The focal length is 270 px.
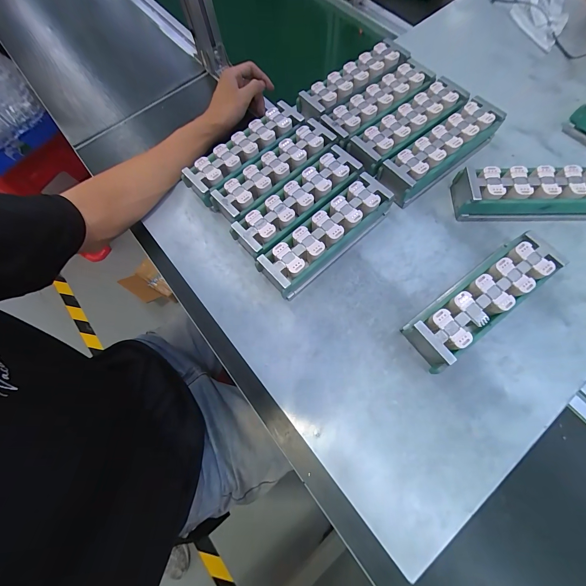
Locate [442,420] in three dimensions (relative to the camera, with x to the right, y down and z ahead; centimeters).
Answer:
(16.7, 14.2, 30.4)

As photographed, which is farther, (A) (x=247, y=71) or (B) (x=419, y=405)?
(A) (x=247, y=71)

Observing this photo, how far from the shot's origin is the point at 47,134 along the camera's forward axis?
804mm

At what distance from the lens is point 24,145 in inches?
32.32

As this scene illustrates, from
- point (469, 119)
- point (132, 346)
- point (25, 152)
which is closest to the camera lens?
point (469, 119)

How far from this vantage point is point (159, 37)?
628mm

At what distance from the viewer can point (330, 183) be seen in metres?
0.355

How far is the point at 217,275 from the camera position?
1.241 feet

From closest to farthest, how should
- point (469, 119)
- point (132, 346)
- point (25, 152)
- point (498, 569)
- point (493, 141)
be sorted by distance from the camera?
point (498, 569) < point (469, 119) < point (493, 141) < point (132, 346) < point (25, 152)

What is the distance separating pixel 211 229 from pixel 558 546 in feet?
1.790

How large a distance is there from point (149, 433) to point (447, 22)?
948 millimetres

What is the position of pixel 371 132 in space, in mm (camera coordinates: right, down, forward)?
(112, -230, 381)

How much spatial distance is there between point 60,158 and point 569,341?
1.295 m

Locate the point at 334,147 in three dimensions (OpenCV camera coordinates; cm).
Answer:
(5.9, -20.6, 38.0)

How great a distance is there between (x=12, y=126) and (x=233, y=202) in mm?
812

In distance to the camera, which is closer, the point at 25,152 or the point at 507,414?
the point at 507,414

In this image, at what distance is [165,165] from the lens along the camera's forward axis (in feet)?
1.319

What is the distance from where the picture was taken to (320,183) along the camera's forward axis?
14.09 inches

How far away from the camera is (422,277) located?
356 millimetres

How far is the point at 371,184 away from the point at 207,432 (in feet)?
1.522

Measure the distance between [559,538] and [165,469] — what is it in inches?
18.71

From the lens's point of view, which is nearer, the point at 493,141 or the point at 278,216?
the point at 278,216

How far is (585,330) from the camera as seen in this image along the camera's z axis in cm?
32.4
